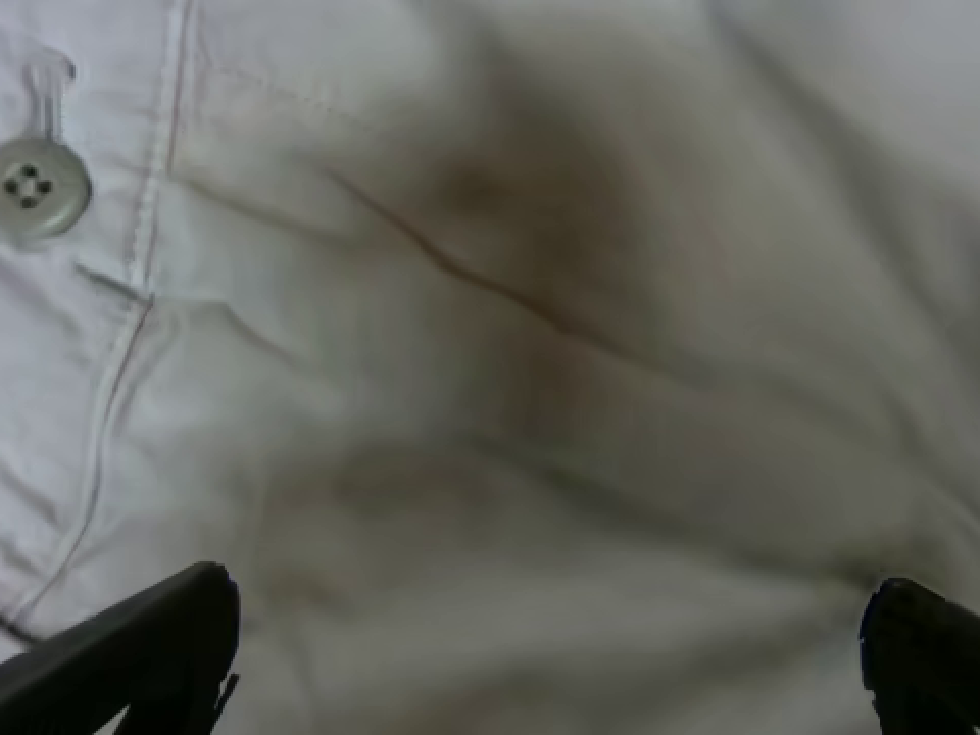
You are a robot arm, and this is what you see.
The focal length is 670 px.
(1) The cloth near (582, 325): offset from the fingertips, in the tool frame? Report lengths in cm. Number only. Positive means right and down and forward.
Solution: (0.6, -2.8, 3.7)
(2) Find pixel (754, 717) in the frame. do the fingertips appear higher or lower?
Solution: Higher
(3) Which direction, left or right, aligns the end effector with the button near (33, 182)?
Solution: left
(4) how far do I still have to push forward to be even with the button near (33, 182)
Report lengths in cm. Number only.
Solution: 5.9
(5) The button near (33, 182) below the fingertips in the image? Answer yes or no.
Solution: No
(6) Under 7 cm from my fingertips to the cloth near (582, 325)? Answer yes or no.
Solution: Yes
